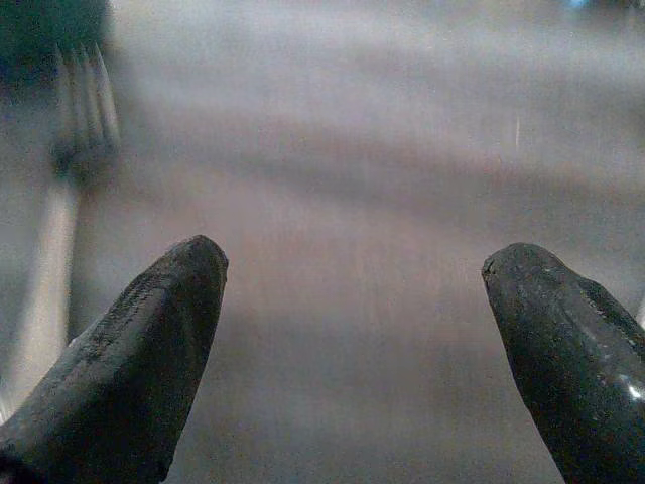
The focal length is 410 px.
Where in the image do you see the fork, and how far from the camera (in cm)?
[69,191], 15.0 cm

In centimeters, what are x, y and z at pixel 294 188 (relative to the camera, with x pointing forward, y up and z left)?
(15.7, 1.9, 1.1)

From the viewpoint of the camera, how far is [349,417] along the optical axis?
0.105 m

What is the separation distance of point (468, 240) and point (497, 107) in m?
0.089

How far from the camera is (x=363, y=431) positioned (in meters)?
0.103

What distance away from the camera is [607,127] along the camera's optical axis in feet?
0.619

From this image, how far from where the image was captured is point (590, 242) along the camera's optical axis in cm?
14.5

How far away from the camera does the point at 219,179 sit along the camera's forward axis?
158 mm

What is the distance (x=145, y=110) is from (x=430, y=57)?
0.498 feet

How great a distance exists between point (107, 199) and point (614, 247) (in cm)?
18.6

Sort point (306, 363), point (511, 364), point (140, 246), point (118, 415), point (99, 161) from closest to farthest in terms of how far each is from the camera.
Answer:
point (118, 415), point (511, 364), point (306, 363), point (140, 246), point (99, 161)

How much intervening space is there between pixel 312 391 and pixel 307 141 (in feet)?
0.348

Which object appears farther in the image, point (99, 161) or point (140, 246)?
point (99, 161)

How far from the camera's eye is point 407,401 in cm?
10.8

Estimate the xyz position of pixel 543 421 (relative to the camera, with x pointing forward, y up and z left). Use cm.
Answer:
(7.2, -3.3, -4.0)

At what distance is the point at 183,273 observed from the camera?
0.253 ft

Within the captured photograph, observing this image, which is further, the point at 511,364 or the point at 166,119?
the point at 166,119

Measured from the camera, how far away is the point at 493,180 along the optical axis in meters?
0.164
